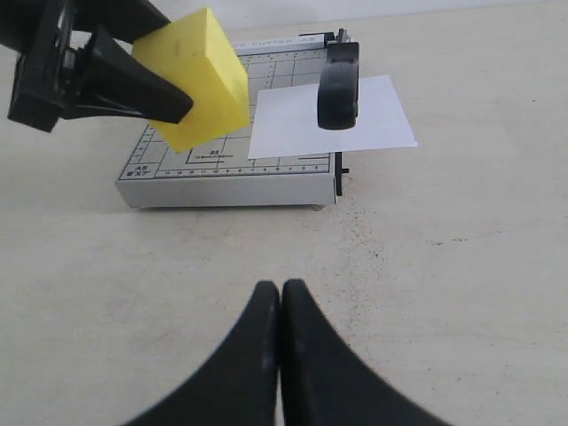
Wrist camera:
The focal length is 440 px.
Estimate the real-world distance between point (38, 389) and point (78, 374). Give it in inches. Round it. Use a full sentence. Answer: The distance of point (38, 389) from point (78, 374) is about 1 inch.
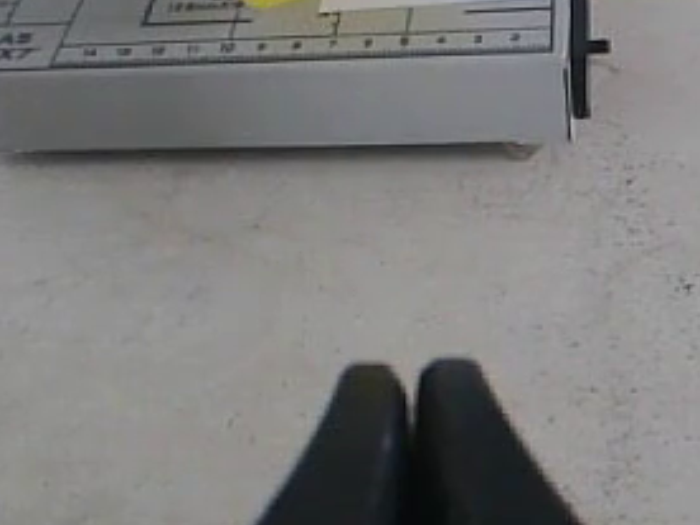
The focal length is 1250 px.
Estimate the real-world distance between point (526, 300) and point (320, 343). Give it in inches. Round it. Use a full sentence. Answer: The distance of point (526, 300) from point (320, 343) is about 2 inches.
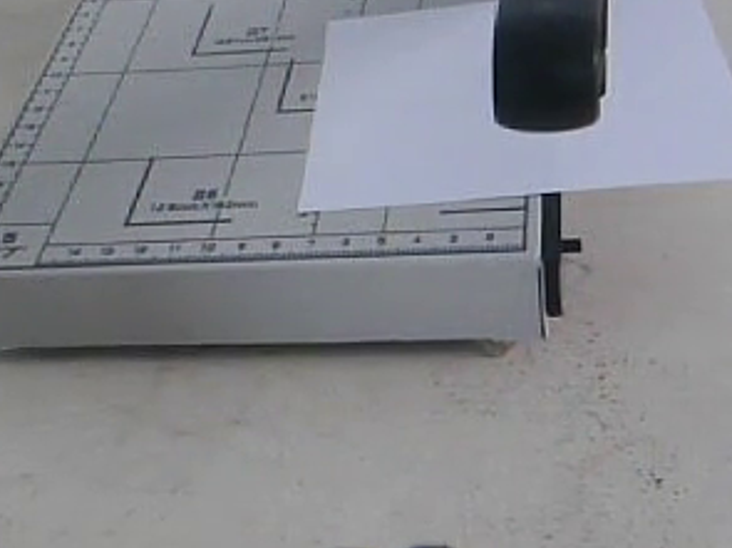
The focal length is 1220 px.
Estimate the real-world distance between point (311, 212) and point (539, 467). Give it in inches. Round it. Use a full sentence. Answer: The distance of point (311, 212) from point (539, 467) is about 4 inches.
